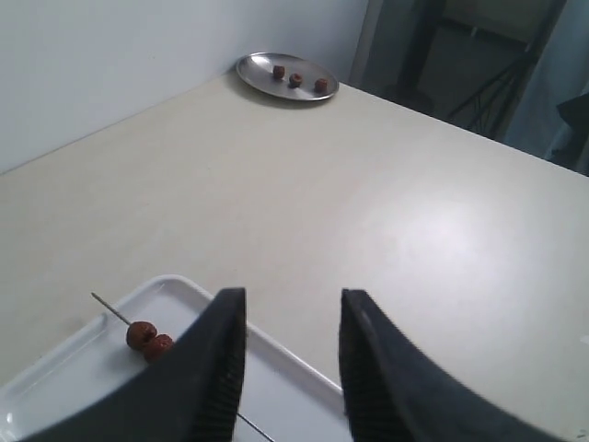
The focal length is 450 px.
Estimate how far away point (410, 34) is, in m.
2.432
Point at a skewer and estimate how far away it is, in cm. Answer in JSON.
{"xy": [111, 308], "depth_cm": 41.9}
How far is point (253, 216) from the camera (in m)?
0.557
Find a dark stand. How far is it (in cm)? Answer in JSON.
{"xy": [460, 55], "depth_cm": 244.2}
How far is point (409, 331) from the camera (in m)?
0.453
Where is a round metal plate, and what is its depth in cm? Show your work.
Location: (304, 67)
Opposite edges: (235, 63), (337, 91)
Apparent size = √((337 - 235)² + (91 - 63)²) = 106 px
Actual size ≈ 21.0 cm
Distance from the camera = focal length · actual size / apparent size = 450 · 21.0 / 106 = 89.2 cm
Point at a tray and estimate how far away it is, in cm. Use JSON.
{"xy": [75, 369], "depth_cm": 37.4}
